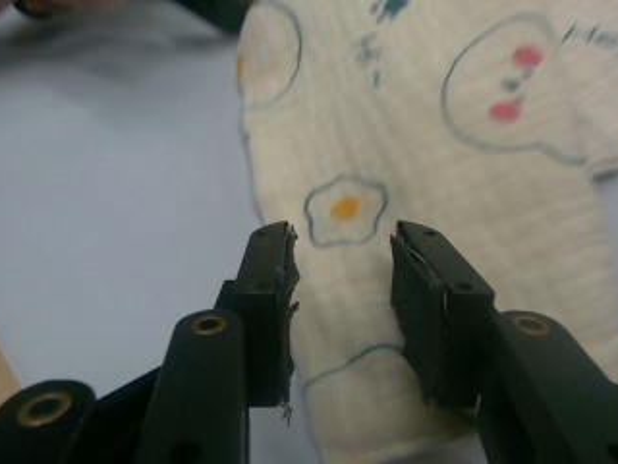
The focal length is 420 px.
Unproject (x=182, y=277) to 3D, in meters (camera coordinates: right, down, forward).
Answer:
(-0.047, 0.017, 0.156)

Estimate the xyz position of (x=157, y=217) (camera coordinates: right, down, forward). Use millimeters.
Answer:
(-62, -6, 172)

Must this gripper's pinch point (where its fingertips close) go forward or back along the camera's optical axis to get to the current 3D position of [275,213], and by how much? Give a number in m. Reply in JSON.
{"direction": "forward", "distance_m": 0.046}

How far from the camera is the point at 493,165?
0.421 ft

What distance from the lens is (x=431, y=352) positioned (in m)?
0.079

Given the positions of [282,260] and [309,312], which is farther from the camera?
[309,312]

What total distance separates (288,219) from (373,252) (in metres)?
0.038

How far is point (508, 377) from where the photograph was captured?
6.2cm

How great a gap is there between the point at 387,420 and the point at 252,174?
0.109 m

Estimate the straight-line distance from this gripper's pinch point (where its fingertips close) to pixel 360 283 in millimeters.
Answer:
16

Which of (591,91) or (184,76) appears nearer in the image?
(591,91)

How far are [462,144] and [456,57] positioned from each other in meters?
0.041

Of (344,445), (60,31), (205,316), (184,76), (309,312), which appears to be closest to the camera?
(205,316)

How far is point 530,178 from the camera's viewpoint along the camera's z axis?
0.120 m

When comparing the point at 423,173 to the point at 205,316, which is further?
the point at 423,173

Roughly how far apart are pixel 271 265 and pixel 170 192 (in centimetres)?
10.8

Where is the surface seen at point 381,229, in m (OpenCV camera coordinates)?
(0.023, -0.001, 0.135)

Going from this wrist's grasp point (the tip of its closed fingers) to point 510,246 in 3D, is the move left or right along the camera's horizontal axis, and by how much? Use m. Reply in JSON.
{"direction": "right", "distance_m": 0.047}

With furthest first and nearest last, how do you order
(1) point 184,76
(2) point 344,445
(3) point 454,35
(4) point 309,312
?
1. (1) point 184,76
2. (3) point 454,35
3. (4) point 309,312
4. (2) point 344,445

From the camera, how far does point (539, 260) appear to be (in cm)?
11.0

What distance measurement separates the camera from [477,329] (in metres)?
0.073

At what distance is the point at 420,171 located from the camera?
14.0 cm

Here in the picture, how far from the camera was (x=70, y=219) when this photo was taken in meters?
0.181

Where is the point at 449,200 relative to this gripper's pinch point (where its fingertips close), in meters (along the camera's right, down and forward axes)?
(0.035, -0.016, 0.017)

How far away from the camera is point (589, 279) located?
0.339ft

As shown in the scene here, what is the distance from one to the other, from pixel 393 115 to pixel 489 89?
1.33 inches

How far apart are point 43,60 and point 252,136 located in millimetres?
159
